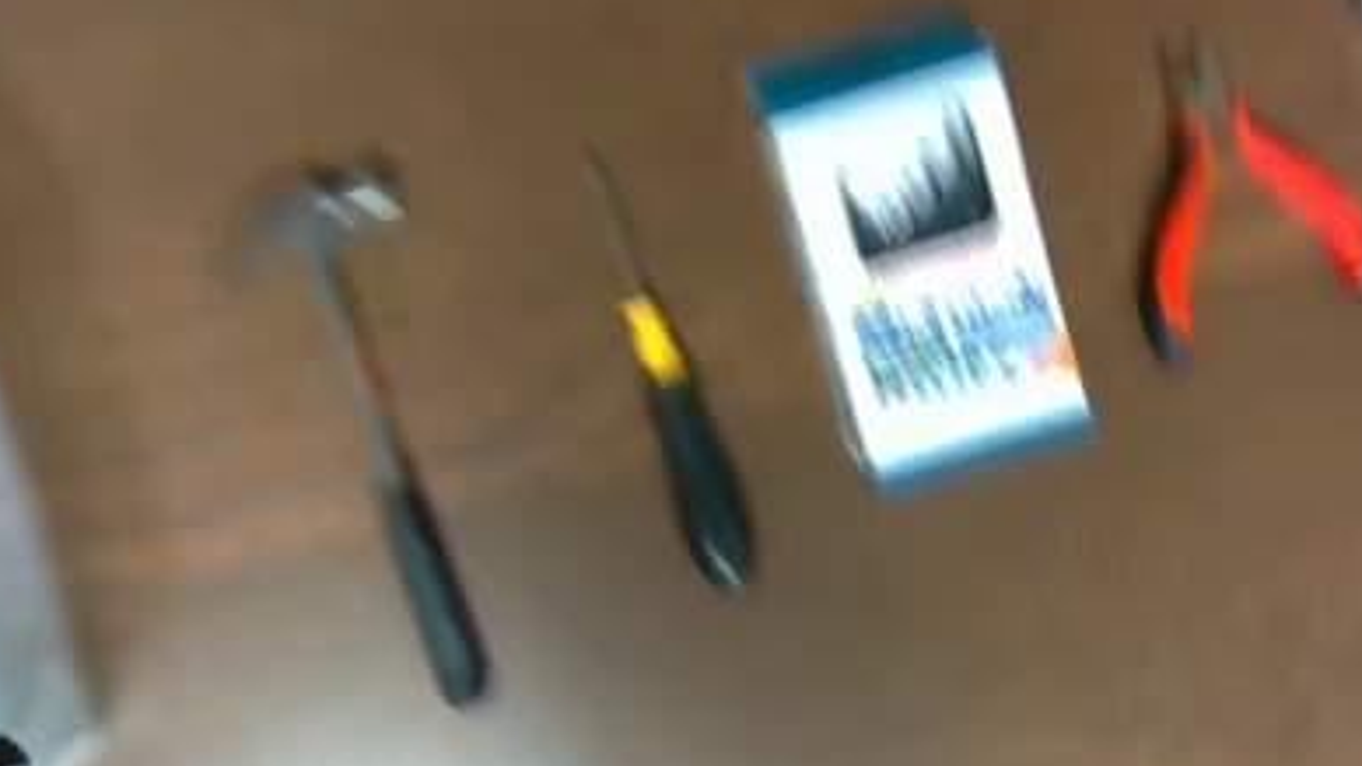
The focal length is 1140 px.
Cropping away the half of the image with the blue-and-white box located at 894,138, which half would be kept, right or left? left
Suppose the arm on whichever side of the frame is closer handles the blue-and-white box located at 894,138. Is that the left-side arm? no
